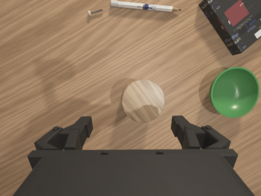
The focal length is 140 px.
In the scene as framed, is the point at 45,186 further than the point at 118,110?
No

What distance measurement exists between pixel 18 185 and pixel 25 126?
113 millimetres

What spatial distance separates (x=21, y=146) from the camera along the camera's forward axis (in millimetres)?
241

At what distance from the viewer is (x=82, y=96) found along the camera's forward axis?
239mm

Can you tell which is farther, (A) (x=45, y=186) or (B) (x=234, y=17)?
(B) (x=234, y=17)

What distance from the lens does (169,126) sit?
0.256 meters

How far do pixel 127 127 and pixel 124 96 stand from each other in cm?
8.9

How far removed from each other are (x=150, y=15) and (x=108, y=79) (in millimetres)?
131

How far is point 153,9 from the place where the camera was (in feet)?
0.742

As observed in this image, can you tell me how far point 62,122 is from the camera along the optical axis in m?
0.241

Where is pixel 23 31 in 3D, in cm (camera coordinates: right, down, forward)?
(-17.6, -10.9, 22.2)

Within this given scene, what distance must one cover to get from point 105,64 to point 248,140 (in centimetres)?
31.6

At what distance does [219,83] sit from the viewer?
24.9 centimetres

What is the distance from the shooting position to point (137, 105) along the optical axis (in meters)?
0.184

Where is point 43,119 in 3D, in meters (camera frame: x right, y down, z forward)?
(-0.153, 0.038, 0.239)

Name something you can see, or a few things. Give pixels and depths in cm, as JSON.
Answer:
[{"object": "bolt", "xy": [94, 12], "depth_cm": 22.2}, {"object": "bowl", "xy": [234, 92], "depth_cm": 25.3}, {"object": "box", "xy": [235, 21], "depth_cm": 22.4}, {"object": "pencil", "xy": [143, 6], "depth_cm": 22.2}, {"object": "cylinder", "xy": [143, 100], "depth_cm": 18.4}]

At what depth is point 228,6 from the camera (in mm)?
220
